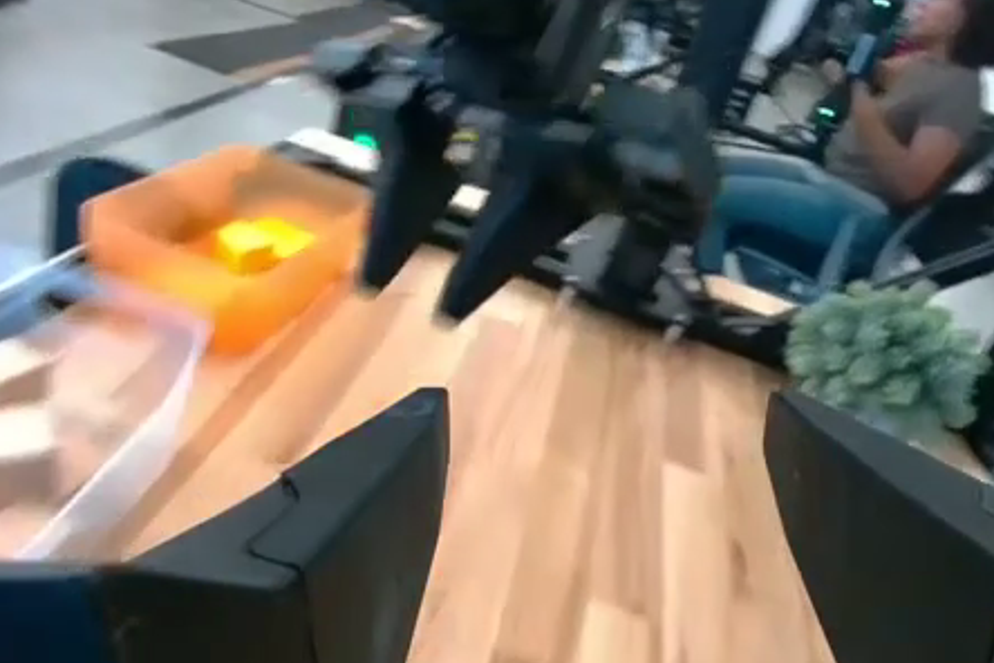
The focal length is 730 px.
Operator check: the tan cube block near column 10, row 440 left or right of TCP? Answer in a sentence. To bring the tool in line with the tan cube block near column 10, row 440, nudge it left.
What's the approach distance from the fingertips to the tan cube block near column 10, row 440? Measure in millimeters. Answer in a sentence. Looking down the gripper's axis, the fingertips are behind the tan cube block near column 10, row 440 by 168mm.
